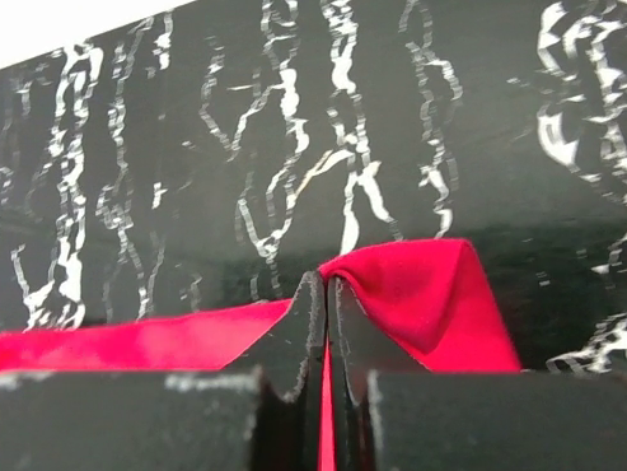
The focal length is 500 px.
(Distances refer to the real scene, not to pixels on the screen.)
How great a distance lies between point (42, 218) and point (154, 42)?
14.6cm

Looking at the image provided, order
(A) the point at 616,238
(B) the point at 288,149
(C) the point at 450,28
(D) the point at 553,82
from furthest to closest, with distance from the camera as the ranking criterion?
1. (B) the point at 288,149
2. (C) the point at 450,28
3. (D) the point at 553,82
4. (A) the point at 616,238

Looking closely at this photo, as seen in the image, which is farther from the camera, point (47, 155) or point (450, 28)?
point (47, 155)

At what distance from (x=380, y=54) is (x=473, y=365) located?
0.532ft

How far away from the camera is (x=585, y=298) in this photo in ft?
0.646

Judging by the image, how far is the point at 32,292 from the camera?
34.5 centimetres

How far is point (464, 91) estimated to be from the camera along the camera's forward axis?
235 millimetres

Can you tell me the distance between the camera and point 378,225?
0.242 m

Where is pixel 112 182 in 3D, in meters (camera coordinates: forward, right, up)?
(0.330, -0.132, 0.035)

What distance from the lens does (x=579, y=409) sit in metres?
0.032

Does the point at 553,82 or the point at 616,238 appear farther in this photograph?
the point at 553,82

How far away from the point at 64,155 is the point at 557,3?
1.063ft

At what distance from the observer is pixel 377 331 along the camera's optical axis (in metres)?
0.099

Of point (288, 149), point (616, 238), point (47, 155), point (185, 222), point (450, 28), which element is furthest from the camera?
point (47, 155)

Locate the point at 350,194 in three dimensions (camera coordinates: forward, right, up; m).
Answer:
(0.252, 0.019, 0.021)

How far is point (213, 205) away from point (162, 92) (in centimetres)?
9.3

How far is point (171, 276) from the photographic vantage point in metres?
0.294

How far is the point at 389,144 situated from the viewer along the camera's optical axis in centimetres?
24.7

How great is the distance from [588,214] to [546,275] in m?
0.031

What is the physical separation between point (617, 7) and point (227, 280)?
0.755 feet

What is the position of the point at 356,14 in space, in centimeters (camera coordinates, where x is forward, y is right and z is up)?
(27.0, 2.4, 12.2)

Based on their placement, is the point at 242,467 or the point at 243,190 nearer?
the point at 242,467

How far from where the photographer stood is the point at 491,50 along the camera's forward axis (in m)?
0.232
